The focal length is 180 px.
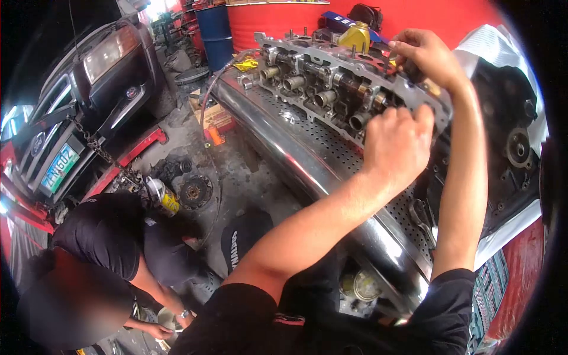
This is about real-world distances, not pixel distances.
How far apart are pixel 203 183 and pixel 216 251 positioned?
0.407 meters

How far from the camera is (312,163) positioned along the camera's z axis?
1.215ft

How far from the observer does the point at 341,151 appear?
38.4 cm

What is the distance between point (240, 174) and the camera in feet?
3.607

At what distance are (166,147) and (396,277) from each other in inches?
60.26

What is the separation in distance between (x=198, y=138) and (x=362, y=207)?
1321 mm

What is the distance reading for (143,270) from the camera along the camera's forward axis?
387 millimetres

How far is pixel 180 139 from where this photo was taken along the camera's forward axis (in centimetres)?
126.7

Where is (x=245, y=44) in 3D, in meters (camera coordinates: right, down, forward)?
(-0.171, -0.776, 0.790)

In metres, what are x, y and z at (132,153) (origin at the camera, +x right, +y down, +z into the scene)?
(-1.061, -0.221, 1.027)

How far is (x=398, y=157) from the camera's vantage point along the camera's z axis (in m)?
0.170

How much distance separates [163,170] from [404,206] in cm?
131.5

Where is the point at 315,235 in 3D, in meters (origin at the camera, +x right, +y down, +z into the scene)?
(0.053, 0.069, 0.232)

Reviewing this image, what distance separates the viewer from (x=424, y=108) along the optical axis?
0.483 ft

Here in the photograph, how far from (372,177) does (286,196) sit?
83.4 centimetres

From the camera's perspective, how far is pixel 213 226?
0.949 metres

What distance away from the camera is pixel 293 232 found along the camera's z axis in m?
0.247
